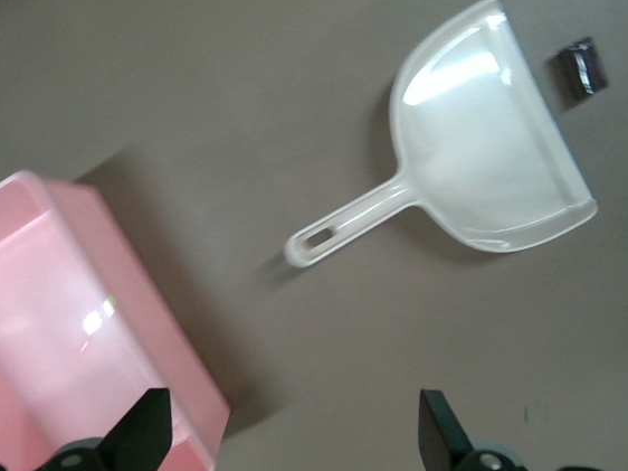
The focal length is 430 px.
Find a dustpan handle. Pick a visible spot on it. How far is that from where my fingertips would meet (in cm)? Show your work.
Where the fingertips would meet: at (294, 416), depth ≈ 16.4 cm
Dustpan handle: at (314, 242), depth ≈ 46.1 cm
Ahead = object depth - fingertip depth = 46.1 - 16.4 = 29.7 cm
Right of the fingertips ≈ 0.2 cm
Down from the fingertips ≈ -7.3 cm
Total distance = √(ahead² + right² + down²) = √(29.7² + 0.2² + (-7.3)²) = 30.6 cm
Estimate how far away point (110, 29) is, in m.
0.45
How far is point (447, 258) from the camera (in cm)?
46.2
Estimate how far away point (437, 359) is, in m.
0.47
